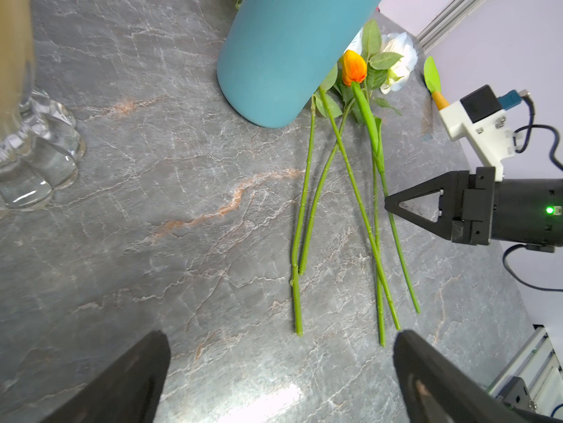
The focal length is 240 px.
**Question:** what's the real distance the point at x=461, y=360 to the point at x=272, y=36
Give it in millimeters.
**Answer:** That's roughly 428 mm.

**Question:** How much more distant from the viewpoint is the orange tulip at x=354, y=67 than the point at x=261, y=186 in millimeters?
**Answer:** It's 72 mm deeper.

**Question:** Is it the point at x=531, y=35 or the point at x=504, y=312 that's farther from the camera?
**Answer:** That's the point at x=531, y=35.

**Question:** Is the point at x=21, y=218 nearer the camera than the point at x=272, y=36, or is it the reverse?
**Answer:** The point at x=21, y=218, it seems.

